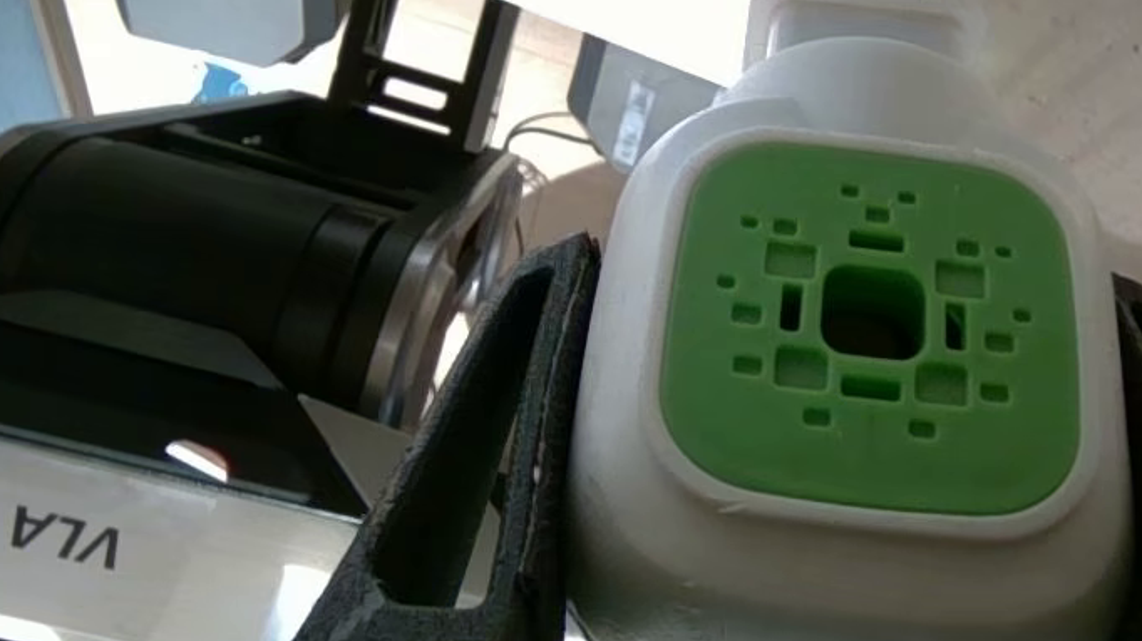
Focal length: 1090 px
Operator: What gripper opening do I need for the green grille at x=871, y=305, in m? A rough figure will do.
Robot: 0.04 metres
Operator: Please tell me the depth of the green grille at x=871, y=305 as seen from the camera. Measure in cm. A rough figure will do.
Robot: 11 centimetres
